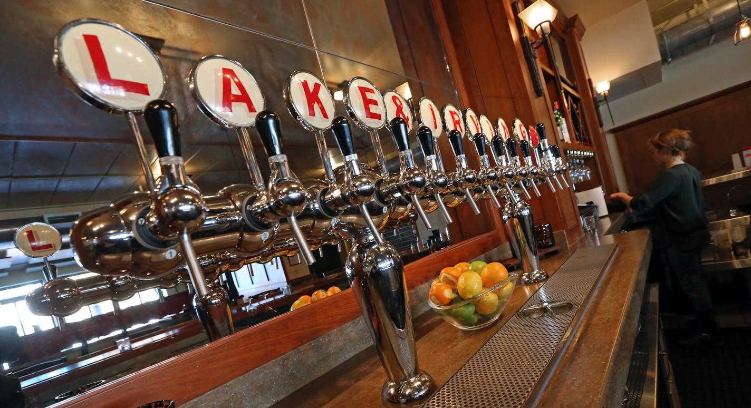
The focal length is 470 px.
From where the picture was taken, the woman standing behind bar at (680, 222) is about 10.6 ft away.
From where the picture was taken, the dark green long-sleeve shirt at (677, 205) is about 10.6 ft away.
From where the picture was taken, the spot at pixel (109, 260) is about 2.6 ft away.
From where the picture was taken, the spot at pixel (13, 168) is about 3.1 ft away.
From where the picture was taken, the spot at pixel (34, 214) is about 3.1 ft away.
